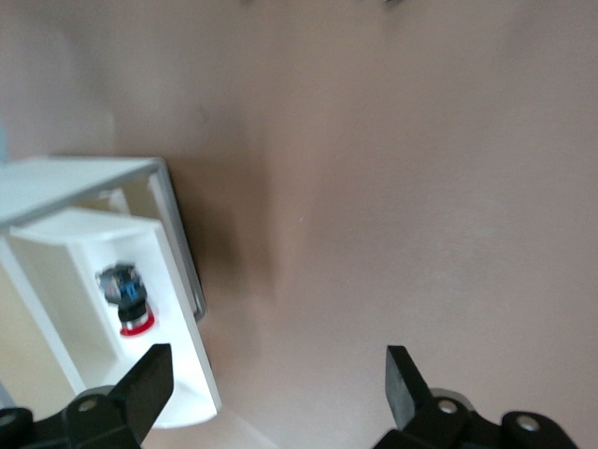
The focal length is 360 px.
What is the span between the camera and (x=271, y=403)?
0.65m

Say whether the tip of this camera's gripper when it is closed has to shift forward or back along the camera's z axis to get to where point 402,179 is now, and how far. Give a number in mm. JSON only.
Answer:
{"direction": "forward", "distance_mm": 198}

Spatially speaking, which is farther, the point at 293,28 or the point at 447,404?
the point at 293,28

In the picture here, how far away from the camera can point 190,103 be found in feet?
1.51

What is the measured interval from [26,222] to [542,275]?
51.5 cm

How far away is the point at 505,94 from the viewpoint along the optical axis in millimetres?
291

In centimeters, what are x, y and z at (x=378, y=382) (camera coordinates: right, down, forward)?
(10.5, 21.0, 49.3)

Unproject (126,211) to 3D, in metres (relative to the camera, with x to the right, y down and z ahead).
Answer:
(-0.228, -0.022, 0.468)

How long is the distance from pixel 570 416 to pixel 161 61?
61.9cm

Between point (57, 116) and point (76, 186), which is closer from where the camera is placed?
point (76, 186)

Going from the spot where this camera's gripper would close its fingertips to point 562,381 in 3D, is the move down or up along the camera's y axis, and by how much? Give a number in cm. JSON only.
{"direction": "down", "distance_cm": 9.2}

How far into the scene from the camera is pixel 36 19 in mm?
540

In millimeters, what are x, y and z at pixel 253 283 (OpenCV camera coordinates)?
(-72, 83, 541)

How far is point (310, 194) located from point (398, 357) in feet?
1.00

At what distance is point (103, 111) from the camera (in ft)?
1.81

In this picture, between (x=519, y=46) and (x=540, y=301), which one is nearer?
(x=519, y=46)

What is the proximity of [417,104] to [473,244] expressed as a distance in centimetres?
14.5

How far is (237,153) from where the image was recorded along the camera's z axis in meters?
0.46

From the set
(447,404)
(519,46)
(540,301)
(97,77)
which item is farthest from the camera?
(97,77)

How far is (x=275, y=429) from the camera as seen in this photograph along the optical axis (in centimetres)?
68.0

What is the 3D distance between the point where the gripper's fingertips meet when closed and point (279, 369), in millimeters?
463

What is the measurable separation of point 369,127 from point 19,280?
40.7 centimetres

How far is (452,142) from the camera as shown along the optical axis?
32.6 cm

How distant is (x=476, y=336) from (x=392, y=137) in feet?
0.76

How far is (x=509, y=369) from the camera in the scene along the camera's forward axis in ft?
1.27

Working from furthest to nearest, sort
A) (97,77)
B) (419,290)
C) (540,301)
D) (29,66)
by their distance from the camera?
(29,66) > (97,77) > (419,290) > (540,301)

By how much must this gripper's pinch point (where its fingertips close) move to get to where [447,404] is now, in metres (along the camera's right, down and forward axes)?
(0.052, -0.011, -0.060)
